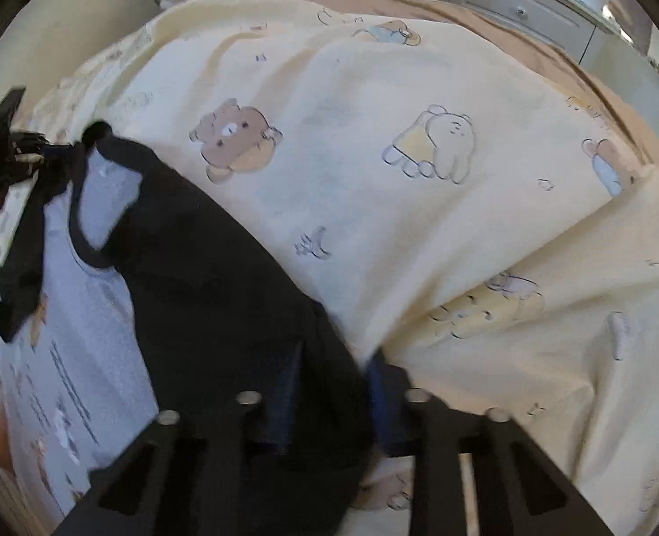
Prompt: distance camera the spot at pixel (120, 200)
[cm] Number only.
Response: 15.3

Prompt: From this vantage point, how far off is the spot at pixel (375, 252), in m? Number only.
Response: 0.125

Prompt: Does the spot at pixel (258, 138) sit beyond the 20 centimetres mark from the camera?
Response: No.

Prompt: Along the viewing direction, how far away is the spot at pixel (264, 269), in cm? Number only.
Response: 13.4

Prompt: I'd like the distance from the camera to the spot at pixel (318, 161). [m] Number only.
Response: 0.141

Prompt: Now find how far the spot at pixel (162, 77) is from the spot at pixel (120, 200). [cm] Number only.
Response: 13.7

